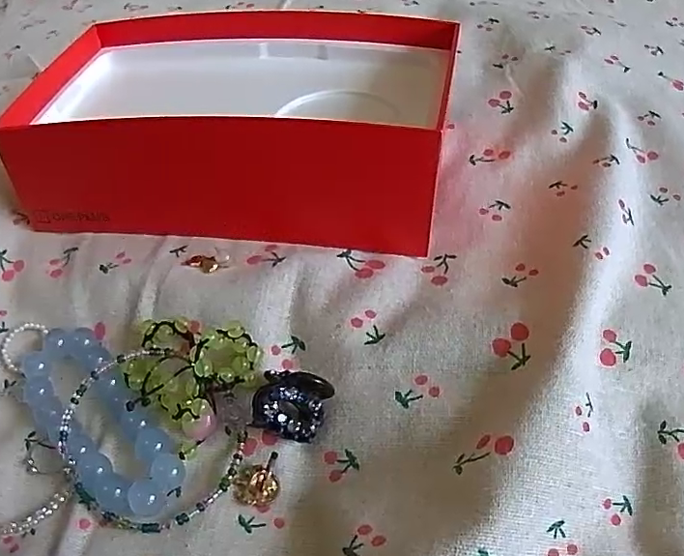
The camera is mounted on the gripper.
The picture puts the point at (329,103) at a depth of 9.0 inches.
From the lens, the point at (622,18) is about 13.6 inches away.
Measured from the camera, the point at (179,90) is 9.8 inches away.
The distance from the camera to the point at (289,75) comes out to 9.7 inches.
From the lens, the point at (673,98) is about 11.1 inches away.
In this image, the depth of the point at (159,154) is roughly 8.1 inches.
